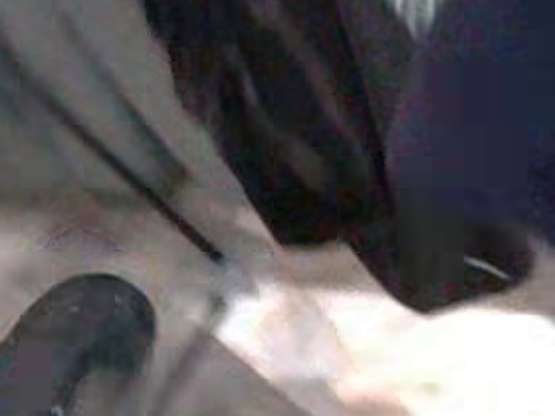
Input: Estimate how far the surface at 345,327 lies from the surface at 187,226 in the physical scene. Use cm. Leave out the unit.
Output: 27.8
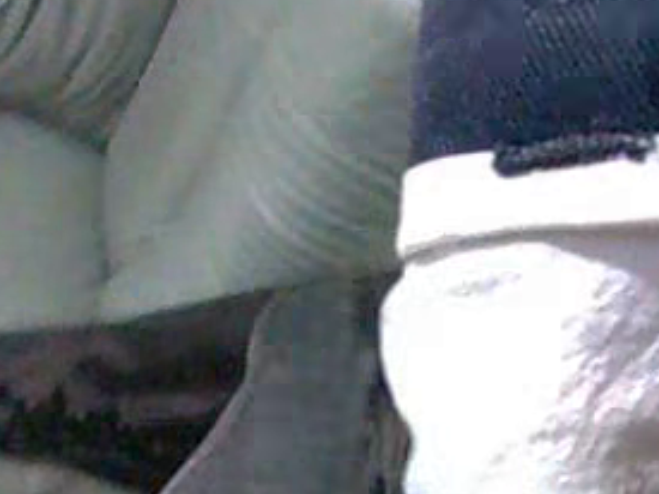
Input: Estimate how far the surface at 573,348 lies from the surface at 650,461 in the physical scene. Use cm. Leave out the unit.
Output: 1.0
